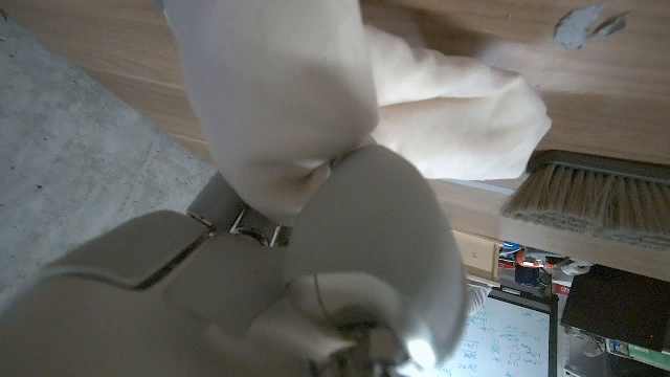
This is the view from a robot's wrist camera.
estimated 3D distance, pixel column 554, row 278 to pixel column 595, row 44: 1144 millimetres
estimated 3D distance, pixel column 98, row 63 to pixel column 495, row 308: 2378 millimetres
estimated 3D distance, pixel column 577, row 294 to pixel column 127, row 19: 1265 millimetres
camera proximity pixel column 554, row 278 vs pixel column 127, row 19: pixel column 127, row 19
